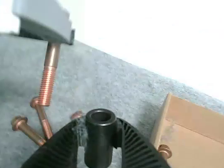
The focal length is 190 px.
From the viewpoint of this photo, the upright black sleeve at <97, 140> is 11.1 cm away.
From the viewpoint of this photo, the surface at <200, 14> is 41.0 cm away.
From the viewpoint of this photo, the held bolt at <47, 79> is 14.1 cm away.
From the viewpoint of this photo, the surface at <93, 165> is 11.9 cm away.
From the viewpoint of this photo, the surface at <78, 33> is 55.4 cm away.
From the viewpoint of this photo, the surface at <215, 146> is 30.7 cm away.
